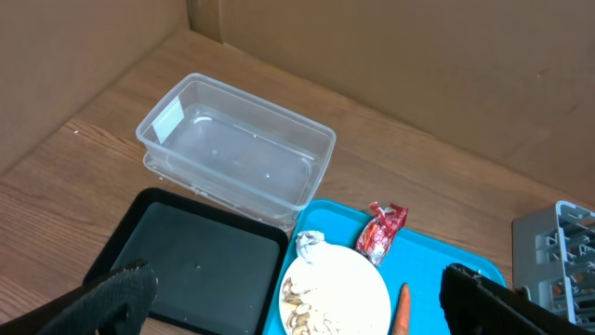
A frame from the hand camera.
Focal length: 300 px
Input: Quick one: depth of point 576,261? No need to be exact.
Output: 52 cm
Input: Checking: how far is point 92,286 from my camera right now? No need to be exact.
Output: 7 cm
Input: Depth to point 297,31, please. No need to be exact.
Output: 71 cm
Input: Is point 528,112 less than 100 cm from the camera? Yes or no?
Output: Yes
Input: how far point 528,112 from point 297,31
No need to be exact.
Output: 53 cm
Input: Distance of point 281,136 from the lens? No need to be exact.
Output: 64 cm
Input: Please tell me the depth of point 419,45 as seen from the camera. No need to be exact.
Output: 62 cm
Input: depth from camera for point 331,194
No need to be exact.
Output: 62 cm
